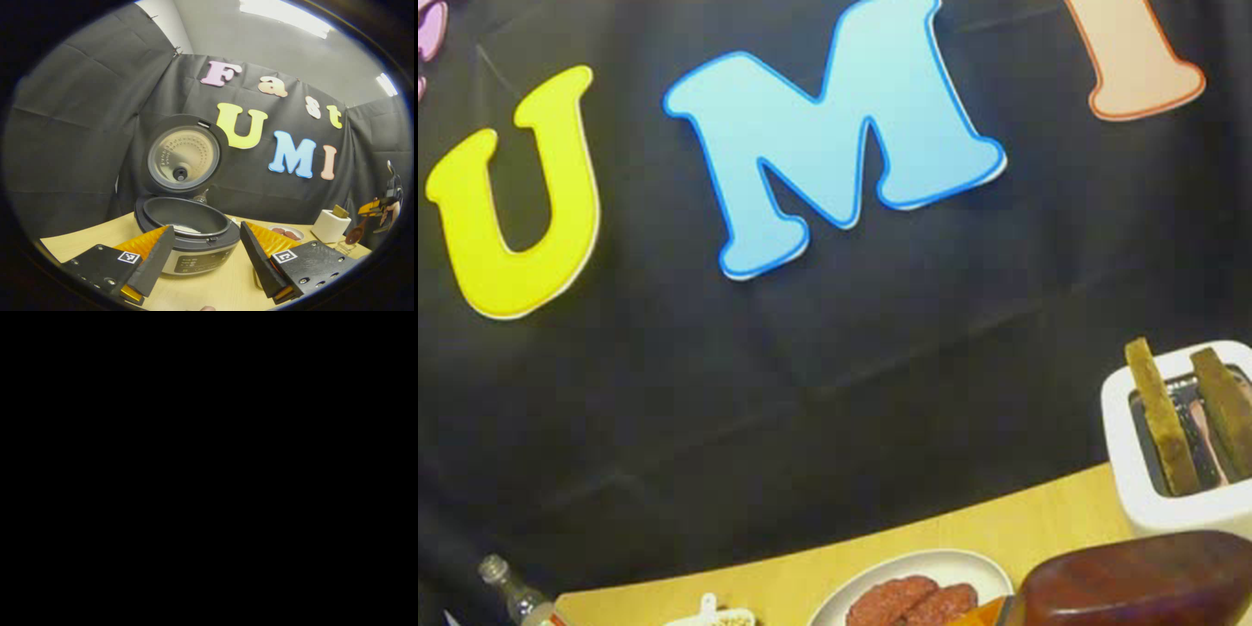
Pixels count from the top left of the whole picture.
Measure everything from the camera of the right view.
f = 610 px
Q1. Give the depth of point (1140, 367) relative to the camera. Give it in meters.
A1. 0.331 m

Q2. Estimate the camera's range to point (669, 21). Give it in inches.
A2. 26.2 in

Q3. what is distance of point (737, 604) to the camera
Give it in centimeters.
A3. 61.1 cm

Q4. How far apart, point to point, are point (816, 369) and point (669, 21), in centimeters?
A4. 54.5 cm

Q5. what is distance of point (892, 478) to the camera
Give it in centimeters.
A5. 71.5 cm

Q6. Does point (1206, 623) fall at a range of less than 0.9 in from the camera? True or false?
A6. false

